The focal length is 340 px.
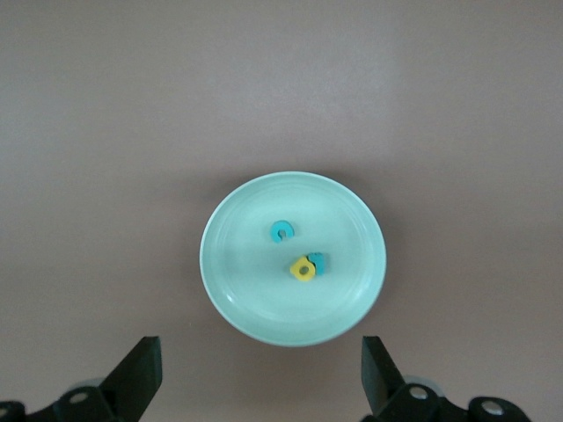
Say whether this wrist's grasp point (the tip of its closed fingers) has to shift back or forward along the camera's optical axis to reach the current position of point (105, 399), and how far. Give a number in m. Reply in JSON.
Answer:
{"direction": "back", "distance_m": 0.060}

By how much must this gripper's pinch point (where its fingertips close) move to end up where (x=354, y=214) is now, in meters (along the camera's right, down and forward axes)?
(0.084, -0.062, 0.194)

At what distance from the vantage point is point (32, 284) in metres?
0.405

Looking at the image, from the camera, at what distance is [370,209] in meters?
0.374

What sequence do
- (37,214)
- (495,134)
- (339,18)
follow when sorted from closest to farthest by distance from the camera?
1. (339,18)
2. (495,134)
3. (37,214)

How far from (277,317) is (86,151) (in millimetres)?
279

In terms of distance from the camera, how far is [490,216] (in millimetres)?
372

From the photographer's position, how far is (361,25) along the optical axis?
331mm

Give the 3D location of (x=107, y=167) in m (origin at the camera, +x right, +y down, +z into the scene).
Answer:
(-0.193, -0.052, 0.370)

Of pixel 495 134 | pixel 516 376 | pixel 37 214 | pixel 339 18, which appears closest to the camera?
pixel 339 18

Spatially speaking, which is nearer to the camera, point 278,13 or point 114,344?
point 278,13

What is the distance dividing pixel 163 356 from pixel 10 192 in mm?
260

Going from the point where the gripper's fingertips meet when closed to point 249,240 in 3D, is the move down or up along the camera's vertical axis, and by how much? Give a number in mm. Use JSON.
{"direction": "up", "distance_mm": 34}

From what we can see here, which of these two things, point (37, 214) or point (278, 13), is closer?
point (278, 13)

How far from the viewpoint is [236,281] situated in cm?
38.3

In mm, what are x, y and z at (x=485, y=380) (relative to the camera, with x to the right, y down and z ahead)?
(249, 205, 419)

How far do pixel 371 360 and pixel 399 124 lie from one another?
0.917 ft

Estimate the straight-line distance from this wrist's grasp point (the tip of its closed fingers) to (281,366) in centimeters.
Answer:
28.7

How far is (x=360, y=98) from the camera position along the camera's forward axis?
1.138 ft

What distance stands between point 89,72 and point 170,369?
1.168 feet

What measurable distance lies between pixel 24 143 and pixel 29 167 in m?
0.026

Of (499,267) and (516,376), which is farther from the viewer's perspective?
(516,376)

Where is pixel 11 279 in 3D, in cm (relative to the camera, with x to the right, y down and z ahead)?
(-32.6, 7.7, 40.5)

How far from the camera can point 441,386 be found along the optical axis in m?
0.423

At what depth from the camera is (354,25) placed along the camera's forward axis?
331 mm

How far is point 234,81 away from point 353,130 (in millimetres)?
132

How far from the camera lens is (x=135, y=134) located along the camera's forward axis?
0.361 m
